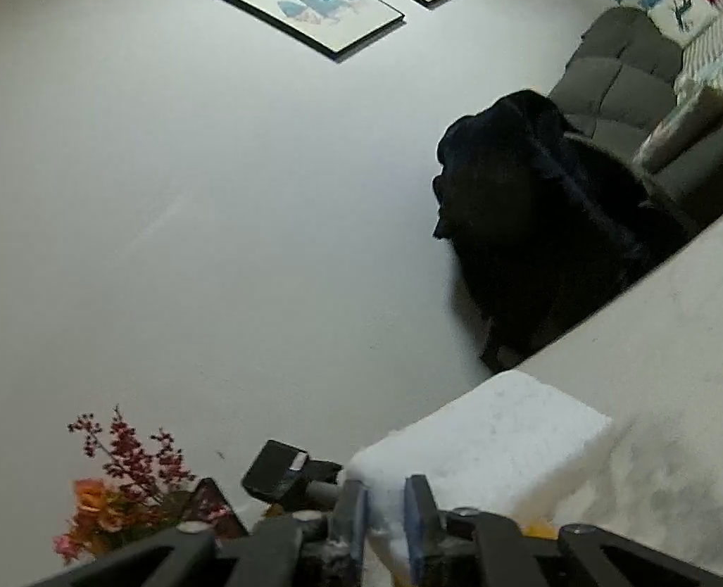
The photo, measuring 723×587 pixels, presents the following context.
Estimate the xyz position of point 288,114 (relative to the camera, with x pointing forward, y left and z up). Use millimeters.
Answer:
(1454, 211, 521)

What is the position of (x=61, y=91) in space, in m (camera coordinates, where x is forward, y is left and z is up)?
(1.236, 0.844, 0.598)

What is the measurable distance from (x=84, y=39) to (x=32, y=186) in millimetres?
607

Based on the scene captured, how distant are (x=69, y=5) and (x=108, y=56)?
14.64 inches

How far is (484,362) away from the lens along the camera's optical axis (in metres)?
1.19

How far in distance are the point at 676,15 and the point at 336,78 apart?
211.0cm

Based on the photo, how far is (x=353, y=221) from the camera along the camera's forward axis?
1.35 m

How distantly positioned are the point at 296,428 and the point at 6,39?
5.000 feet

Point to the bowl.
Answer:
(535, 531)

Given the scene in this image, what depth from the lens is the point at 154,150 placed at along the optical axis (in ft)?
4.08

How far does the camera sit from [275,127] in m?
1.41

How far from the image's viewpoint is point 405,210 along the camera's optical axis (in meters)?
1.42

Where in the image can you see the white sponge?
(486, 450)

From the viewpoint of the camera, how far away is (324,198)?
1350 millimetres

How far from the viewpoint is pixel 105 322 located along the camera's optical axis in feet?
3.32

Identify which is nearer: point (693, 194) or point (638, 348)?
point (638, 348)

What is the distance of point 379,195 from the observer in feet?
4.66

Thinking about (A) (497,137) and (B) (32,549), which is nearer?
(B) (32,549)

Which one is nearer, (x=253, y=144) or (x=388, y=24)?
(x=253, y=144)
